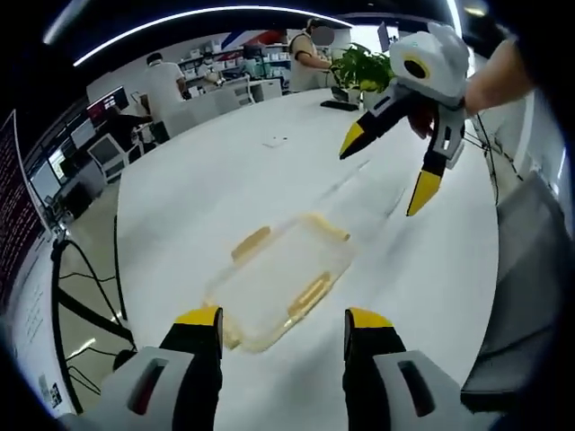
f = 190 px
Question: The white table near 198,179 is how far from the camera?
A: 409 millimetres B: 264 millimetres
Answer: A

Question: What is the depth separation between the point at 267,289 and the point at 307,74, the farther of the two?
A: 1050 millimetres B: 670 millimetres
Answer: A

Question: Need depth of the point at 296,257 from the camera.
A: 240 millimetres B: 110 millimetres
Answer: A

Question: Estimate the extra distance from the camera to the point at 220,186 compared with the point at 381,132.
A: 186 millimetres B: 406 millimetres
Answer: A

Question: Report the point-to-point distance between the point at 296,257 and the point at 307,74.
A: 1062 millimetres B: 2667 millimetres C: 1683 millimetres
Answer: C

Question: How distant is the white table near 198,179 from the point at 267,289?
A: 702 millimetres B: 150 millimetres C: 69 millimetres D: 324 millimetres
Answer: D

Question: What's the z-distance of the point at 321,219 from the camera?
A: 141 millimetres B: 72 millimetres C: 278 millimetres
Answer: C

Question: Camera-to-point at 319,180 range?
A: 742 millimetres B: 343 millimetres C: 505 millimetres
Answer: B

